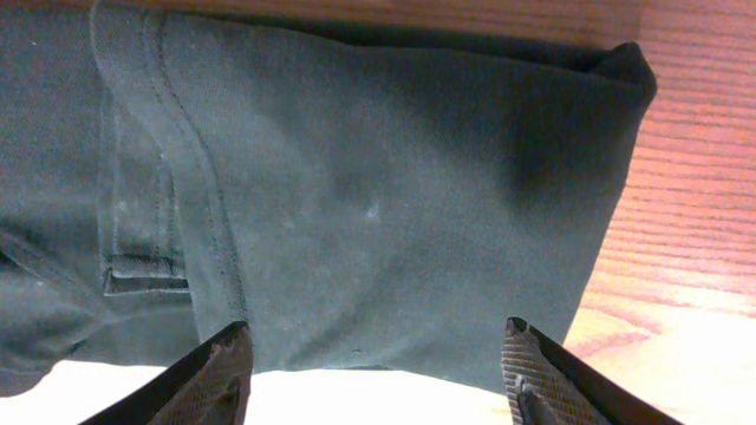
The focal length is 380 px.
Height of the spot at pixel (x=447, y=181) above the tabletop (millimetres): 16
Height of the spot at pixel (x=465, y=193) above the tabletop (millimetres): 16
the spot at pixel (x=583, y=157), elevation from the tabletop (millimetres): 15
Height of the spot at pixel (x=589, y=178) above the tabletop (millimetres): 16
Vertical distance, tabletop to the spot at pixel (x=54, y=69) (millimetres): 0
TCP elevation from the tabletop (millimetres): 78
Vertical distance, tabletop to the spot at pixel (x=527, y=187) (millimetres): 17
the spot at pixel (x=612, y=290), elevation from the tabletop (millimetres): 0
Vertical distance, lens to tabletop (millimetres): 149
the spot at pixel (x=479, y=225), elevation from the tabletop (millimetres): 16
